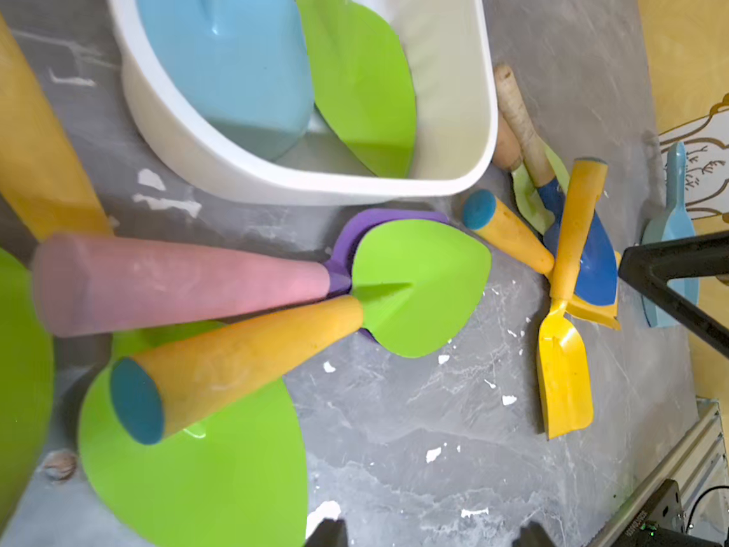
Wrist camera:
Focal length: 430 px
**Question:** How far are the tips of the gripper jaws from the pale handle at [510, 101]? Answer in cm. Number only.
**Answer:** 28.9

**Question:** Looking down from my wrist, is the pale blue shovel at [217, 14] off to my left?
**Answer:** yes

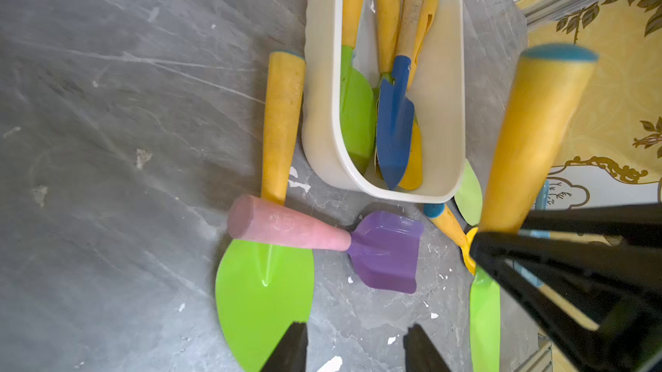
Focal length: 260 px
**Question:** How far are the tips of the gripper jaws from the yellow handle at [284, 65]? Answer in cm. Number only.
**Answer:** 15.6

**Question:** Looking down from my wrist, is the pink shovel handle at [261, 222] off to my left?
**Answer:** yes

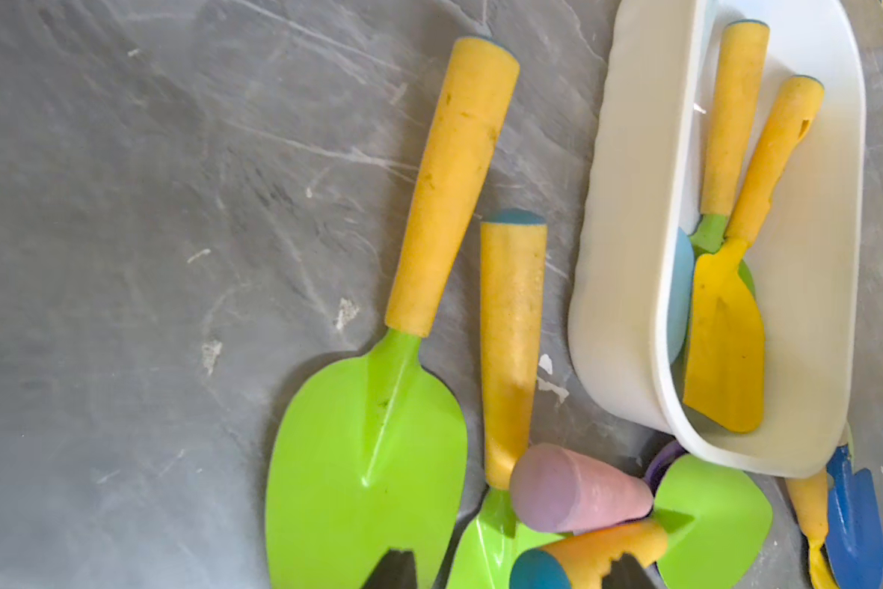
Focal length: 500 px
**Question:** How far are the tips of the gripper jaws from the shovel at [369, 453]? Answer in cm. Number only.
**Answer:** 9.8

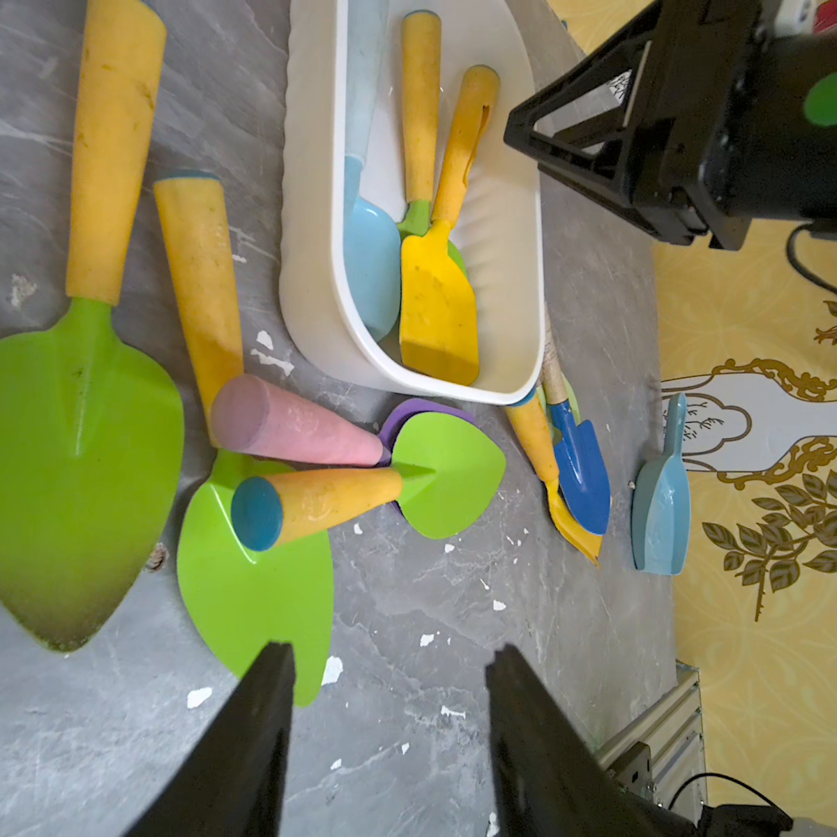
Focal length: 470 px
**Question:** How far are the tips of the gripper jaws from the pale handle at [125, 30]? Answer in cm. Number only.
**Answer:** 20.5

